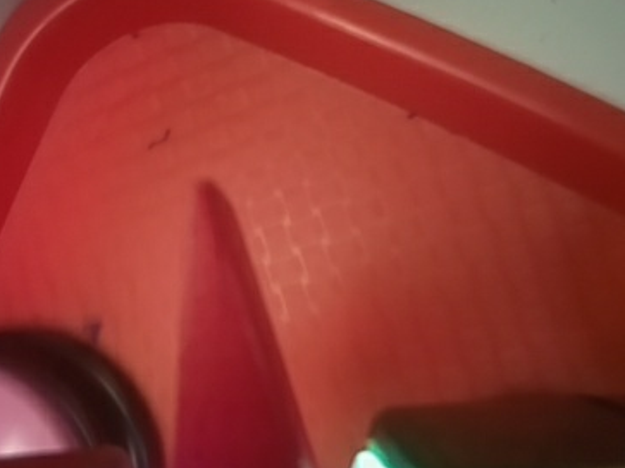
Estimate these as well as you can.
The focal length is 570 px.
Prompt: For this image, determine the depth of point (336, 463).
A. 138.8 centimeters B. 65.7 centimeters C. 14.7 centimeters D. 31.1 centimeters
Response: C. 14.7 centimeters

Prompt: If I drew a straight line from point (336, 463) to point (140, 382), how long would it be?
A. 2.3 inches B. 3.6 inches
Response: A. 2.3 inches

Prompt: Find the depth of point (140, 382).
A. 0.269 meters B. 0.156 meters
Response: B. 0.156 meters

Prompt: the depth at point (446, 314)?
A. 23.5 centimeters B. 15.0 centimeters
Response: B. 15.0 centimeters

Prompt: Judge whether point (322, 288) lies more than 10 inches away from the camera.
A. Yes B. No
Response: B. No

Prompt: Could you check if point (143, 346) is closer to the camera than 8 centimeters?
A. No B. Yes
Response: A. No

